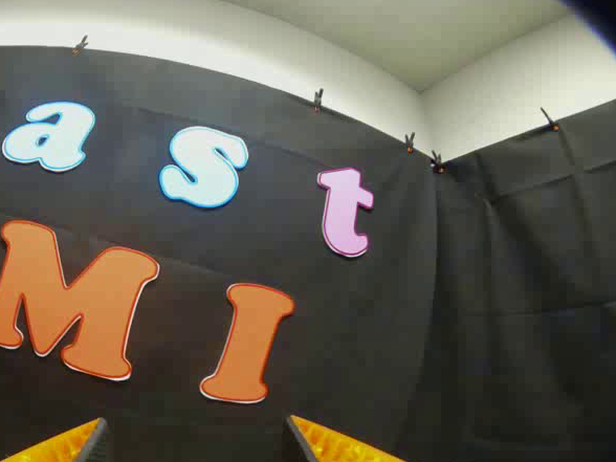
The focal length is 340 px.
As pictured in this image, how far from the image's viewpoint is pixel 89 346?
0.506 meters

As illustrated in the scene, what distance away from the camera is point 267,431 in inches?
26.19

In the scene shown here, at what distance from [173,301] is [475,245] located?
2.724 feet

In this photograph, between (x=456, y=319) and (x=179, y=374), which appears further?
(x=456, y=319)

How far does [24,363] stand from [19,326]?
9.0 cm

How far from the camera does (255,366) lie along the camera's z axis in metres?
0.681

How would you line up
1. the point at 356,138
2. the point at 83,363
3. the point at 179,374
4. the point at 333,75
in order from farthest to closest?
1. the point at 333,75
2. the point at 356,138
3. the point at 179,374
4. the point at 83,363

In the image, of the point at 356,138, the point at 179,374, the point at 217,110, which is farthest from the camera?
the point at 356,138

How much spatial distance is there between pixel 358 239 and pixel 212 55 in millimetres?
1052

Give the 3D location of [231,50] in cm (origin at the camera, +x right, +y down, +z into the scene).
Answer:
(-25.6, -92.3, 128.5)

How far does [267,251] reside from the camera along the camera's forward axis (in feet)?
2.476

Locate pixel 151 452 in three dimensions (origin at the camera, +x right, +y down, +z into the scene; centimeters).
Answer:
(-29.9, 54.6, 51.9)

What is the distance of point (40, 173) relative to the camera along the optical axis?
53.5 cm

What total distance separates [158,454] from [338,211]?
79.4 cm

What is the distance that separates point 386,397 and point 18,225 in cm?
105.9

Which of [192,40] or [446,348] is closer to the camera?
[446,348]

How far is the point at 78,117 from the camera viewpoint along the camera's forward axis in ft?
1.998

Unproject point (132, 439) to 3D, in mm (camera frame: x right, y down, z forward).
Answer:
(-336, 503, 506)

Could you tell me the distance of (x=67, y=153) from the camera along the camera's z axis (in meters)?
0.579

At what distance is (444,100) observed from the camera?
191.0 cm

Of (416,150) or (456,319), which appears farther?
(416,150)

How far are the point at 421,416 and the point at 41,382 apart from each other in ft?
3.312

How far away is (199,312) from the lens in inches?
25.45
